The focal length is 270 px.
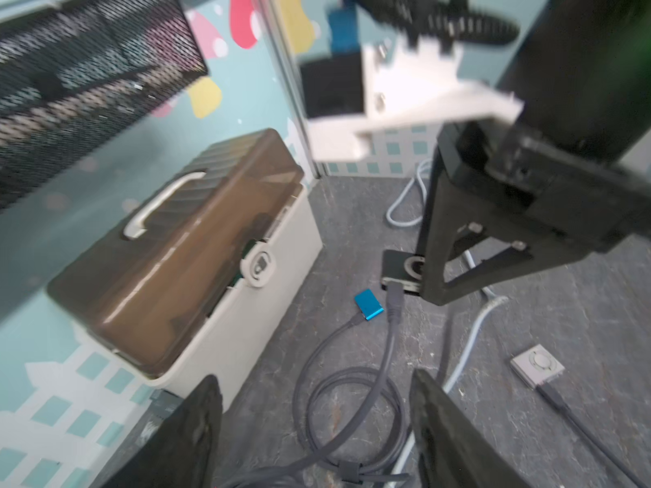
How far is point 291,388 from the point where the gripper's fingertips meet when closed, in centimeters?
31.2

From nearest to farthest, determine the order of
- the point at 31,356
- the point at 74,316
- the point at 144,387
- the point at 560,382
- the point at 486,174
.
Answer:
1. the point at 486,174
2. the point at 74,316
3. the point at 560,382
4. the point at 31,356
5. the point at 144,387

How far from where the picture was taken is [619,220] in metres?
0.099

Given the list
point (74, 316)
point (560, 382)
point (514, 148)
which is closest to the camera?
point (514, 148)

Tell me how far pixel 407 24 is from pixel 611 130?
85 mm

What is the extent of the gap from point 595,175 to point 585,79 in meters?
0.036

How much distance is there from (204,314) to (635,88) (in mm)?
345

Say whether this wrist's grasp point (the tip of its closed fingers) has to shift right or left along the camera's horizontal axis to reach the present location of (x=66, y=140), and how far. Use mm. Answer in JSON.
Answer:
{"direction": "left", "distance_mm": 203}

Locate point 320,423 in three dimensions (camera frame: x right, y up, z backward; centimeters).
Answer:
(-0.7, -20.4, -33.7)

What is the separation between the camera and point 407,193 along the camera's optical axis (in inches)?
22.69

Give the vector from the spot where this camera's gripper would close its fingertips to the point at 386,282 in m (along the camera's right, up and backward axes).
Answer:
(0.045, 0.025, -0.085)

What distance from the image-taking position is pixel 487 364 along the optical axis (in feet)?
1.083

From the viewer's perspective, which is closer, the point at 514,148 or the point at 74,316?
the point at 514,148

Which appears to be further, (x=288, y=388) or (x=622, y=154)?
(x=288, y=388)

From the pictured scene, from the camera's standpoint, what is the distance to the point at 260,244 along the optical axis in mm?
346

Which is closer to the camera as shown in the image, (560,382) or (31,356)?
(560,382)

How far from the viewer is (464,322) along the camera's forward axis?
369 millimetres

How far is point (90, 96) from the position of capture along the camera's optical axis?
8.62 inches

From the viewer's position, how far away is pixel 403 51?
0.123 meters

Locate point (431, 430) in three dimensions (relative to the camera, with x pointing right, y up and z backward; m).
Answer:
(0.029, -0.049, -0.079)

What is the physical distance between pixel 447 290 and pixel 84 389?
0.499m

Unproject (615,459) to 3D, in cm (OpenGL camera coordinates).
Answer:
(24.4, -17.0, -24.8)

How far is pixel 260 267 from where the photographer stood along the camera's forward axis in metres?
0.352

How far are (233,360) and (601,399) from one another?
1.303ft

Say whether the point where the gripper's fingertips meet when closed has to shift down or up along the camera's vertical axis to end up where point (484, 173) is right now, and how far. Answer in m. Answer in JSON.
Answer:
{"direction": "up", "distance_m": 0.076}

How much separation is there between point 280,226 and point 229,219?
83mm

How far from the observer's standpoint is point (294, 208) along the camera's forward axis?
0.419 metres
